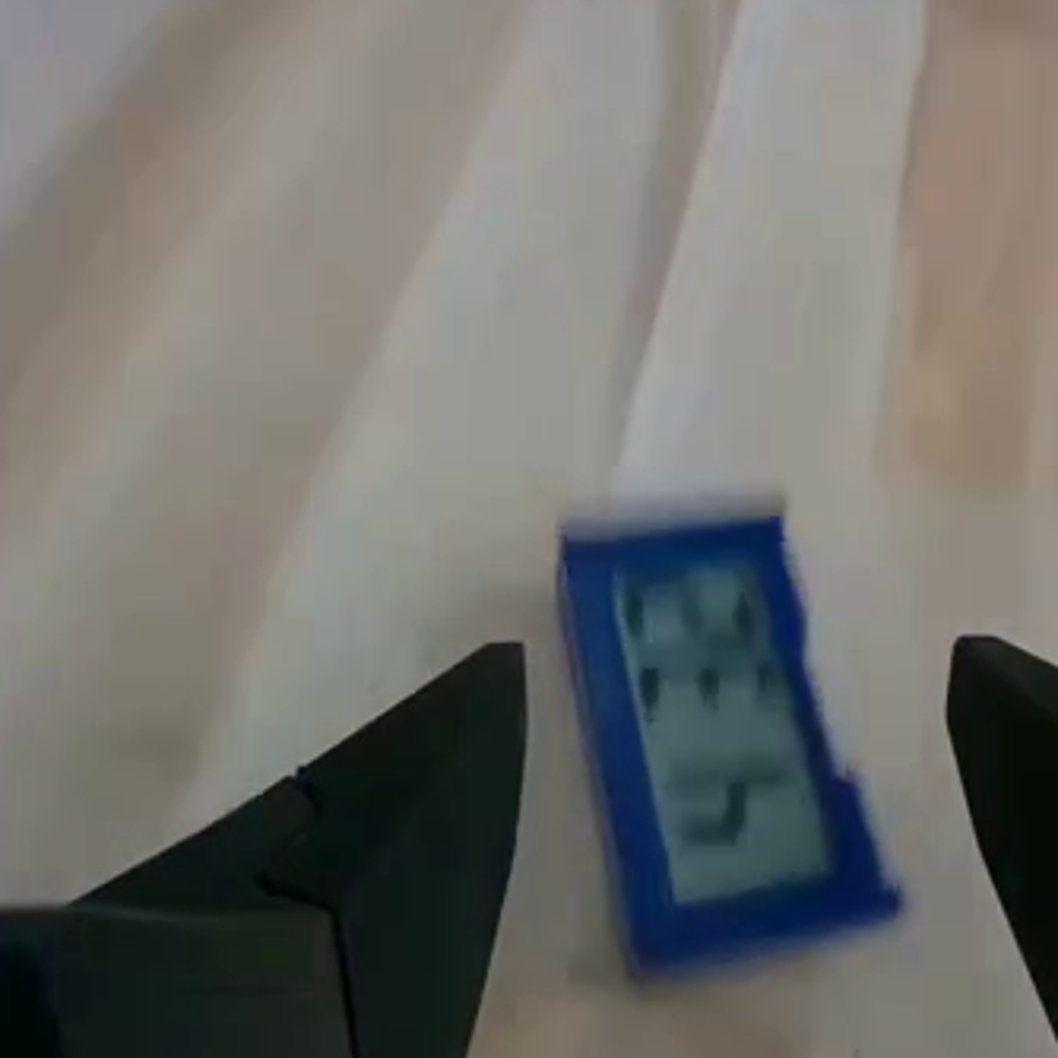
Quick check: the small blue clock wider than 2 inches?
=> no
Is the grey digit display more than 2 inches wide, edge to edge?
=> no
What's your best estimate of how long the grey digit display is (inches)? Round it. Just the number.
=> 2
